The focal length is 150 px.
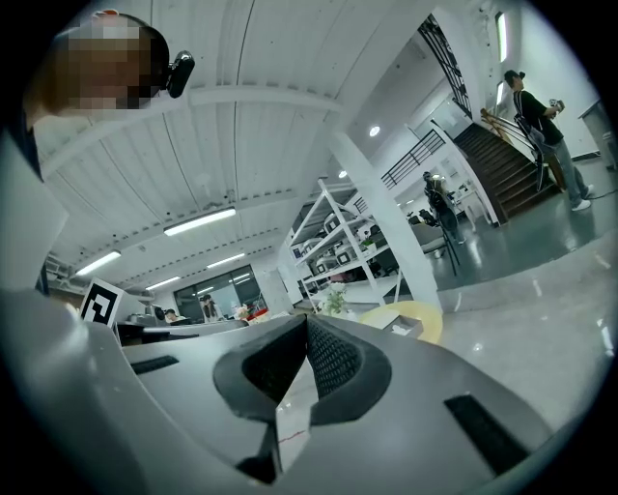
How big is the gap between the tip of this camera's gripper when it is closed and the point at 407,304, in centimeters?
93.0

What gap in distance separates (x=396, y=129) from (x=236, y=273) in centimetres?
926.2

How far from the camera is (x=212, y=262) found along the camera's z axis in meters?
3.983

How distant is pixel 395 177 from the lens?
19.385 feet

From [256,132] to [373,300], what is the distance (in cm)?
237.6

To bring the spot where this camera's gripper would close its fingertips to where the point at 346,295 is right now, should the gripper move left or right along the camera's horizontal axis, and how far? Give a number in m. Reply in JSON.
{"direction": "right", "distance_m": 0.560}

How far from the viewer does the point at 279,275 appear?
19.513ft

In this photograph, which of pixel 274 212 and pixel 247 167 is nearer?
pixel 247 167

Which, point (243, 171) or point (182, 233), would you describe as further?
point (182, 233)

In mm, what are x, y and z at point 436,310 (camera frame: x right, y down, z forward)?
(607, 317, 525)

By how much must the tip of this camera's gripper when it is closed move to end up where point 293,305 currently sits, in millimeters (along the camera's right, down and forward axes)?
(-671, 2541, 5709)

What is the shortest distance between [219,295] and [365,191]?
19.205ft

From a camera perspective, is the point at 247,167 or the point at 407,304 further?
the point at 247,167

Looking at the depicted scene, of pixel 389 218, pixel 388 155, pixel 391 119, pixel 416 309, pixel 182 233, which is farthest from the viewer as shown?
pixel 388 155

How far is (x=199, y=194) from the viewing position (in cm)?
191.0

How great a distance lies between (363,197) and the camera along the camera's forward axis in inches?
65.14

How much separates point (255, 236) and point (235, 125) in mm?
3454

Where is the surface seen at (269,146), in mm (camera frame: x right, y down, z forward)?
(-548, -1363, 1774)

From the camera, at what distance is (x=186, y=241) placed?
283.4cm

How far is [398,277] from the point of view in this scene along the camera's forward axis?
1.499 meters

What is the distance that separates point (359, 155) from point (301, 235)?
1644 mm

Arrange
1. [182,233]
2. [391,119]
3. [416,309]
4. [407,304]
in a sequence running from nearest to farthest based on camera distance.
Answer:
[416,309] < [407,304] < [182,233] < [391,119]

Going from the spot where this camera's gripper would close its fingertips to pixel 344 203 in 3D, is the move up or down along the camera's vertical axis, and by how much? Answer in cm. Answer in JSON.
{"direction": "up", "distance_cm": 66.7}

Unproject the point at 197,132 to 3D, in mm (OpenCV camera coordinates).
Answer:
(-1206, -1201, 1107)

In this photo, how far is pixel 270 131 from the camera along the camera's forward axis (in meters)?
1.564

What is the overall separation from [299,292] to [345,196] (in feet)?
16.154

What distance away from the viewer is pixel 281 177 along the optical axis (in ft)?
8.250
